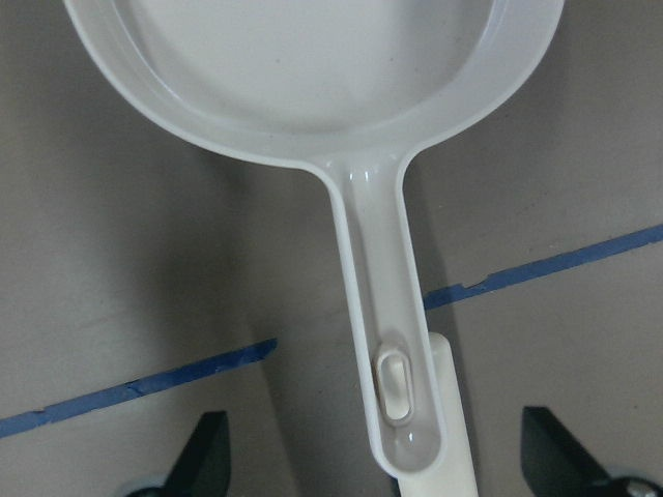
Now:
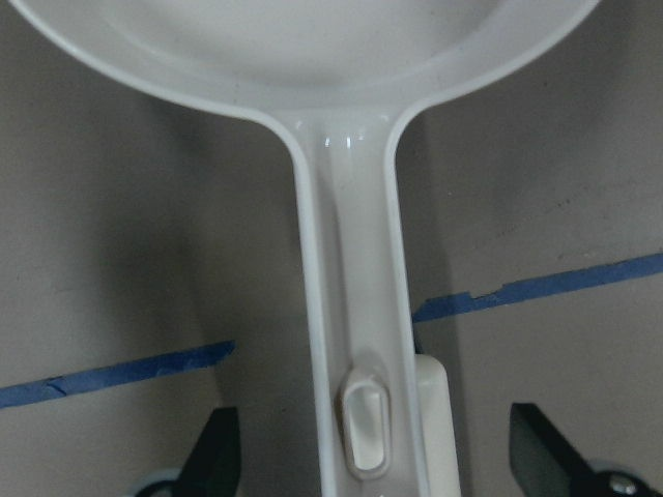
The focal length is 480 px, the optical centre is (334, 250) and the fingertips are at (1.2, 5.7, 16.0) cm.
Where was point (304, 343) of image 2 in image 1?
[333, 336]
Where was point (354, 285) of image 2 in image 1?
[381, 281]
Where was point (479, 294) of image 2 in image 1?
[469, 284]
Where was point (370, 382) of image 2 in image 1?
[396, 351]
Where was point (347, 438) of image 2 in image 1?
[381, 396]
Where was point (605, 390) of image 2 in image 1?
[578, 355]
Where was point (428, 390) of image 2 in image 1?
[438, 358]
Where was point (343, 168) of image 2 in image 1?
[363, 195]
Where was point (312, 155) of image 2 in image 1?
[341, 187]
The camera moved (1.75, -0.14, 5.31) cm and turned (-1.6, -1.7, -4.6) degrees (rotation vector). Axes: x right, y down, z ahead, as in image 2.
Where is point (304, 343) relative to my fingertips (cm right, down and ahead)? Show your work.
Same point in image 1: (333, 336)
Lens distortion: small
Corrected for the turn = (333, 336) rotated by (1.6, 1.7, 4.6) degrees = (341, 322)
Disparity in x = 341 - 304 = 37 px
Pixels from centre = 341 - 334 = 7 px
Depth = (focal length × move right - pixels from centre × move ahead) / disparity = (480 × 1.75 - 7 × 5.31) / 37 = (840 - 37.17) / 37 = 802.83 / 37 = 21.7 cm
Right of the camera = (x - centre x) × depth / focal length = (304 - 334) × 21.7 / 480 = -1.4 cm
Down from the camera = (y - centre y) × depth / focal length = (343 - 250) × 21.7 / 480 = 4.2 cm
Offset = (right, down, depth) - fingertips = (-1.4, 4.2, 21.7) - (1.2, 5.7, 16.0) = (-2.6, -1.5, 5.7) cm
Is that point where the fingertips would close? no
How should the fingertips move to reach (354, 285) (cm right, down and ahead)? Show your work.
Same point in image 1: (381, 281)
Lens distortion: small
Corrected for the turn = (381, 281) rotated by (1.6, 1.7, 4.6) degrees = (393, 272)
Disparity in x = 393 - 354 = 39 px
Pixels from centre = 393 - 334 = 59 px
Depth = (focal length × move right - pixels from centre × move ahead) / disparity = (480 × 1.75 - 59 × 5.31) / 39 = (840 - 313.29) / 39 = 526.71 / 39 = 13.5 cm
Right of the camera = (x - centre x) × depth / focal length = (354 - 334) × 13.5 / 480 = 0.6 cm
Down from the camera = (y - centre y) × depth / focal length = (285 - 250) × 13.5 / 480 = 1.0 cm
Offset = (right, down, depth) - fingertips = (0.6, 1.0, 13.5) - (1.2, 5.7, 16.0) = (-0.6, -4.7, -2.5) cm
Is that point where the fingertips would close? no
